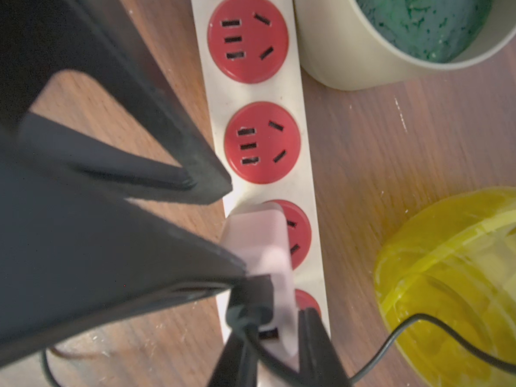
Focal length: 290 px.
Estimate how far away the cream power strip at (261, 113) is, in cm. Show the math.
Actual size ≈ 4.4 cm
Opposite edges: (210, 120), (304, 109)
Size in the image = sqrt((304 - 210)^2 + (120 - 109)^2) = 95 px
Distance from the camera = focal length * actual size / size in the image = 290 * 4.4 / 95 = 13.4 cm
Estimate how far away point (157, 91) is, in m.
0.076
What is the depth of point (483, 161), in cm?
20.7
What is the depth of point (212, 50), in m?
0.131
